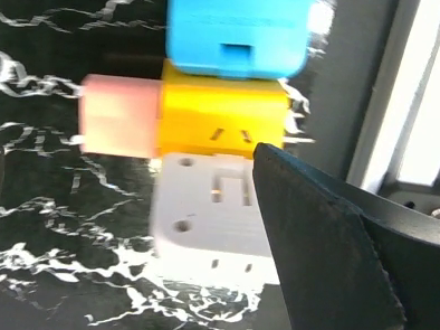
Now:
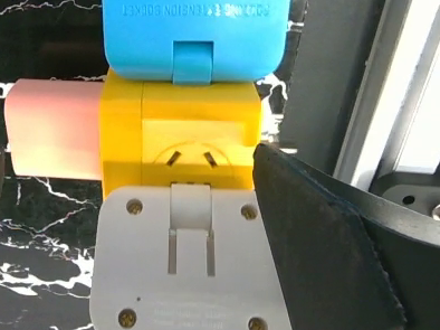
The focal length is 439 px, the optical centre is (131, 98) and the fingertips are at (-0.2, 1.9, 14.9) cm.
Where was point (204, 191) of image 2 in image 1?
[239, 159]
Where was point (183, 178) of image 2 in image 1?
[223, 150]
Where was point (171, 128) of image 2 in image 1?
[216, 110]
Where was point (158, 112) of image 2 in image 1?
[206, 97]
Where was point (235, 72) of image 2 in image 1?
[265, 71]
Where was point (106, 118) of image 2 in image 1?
[167, 98]
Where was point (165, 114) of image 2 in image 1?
[212, 99]
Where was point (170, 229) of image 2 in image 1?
[214, 177]
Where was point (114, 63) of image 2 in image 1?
[175, 58]
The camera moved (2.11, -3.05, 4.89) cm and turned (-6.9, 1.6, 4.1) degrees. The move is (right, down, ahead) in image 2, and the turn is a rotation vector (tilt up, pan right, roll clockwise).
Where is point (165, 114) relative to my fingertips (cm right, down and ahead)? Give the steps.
In image 1: (212, 99)
Lens distortion: small
Without the rotation = (212, 99) rotated by (6.9, -1.6, -4.1) degrees = (198, 41)
Disparity in y = 41 - 114 = -73 px
Pixels from centre = 41 - 98 = -57 px
Depth = (focal length · move down - pixels from centre · move ahead) / disparity = (439 · (-3.05) - (-57) · 4.89) / (-73) = (-1338.95 - (-278.73)) / (-73) = -1060.22 / (-73) = 14.5 cm
Right of the camera = (x - centre x) · depth / focal length = (165 - 131) · 14.5 / 439 = 1.1 cm
Down from the camera = (y - centre y) · depth / focal length = (114 - 98) · 14.5 / 439 = 0.5 cm
From the fingertips = (right, down, depth) - fingertips = (1.1, 0.5, 14.5) - (-0.2, 1.9, 14.9) = (1.3, -1.4, -0.4) cm
Is that point where the fingertips would close? maybe
